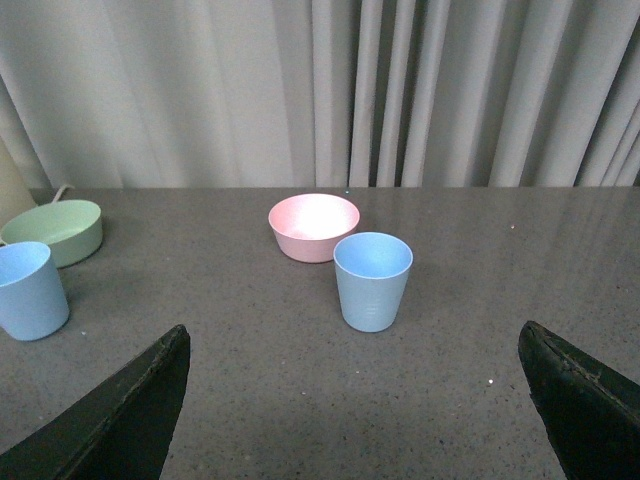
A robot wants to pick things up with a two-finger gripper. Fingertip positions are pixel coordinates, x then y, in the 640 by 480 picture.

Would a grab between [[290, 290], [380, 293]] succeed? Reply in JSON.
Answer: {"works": false, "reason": "slips"}

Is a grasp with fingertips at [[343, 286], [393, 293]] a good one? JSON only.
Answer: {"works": false, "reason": "too_narrow"}

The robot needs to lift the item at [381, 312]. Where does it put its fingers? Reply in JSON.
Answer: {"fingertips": [[326, 271], [415, 278]]}

